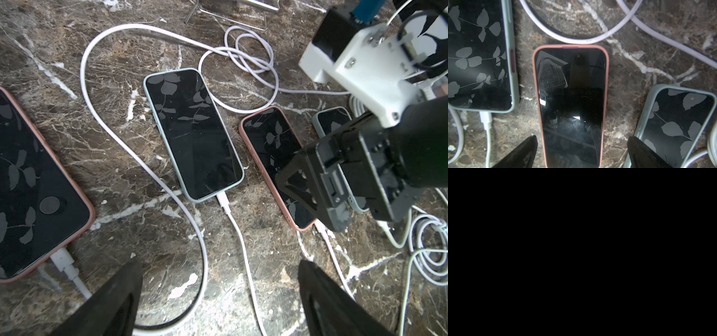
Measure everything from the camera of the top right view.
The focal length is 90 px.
- fingers to the pink-cased phone @ (571,94) forward along the gripper's pointing direction (m): 0.026
- fingers-to-pink-cased phone @ (571,94) vertical offset, gripper frame (m): up 0.033
- the pink-cased phone @ (571,94) left-right relation to gripper: left
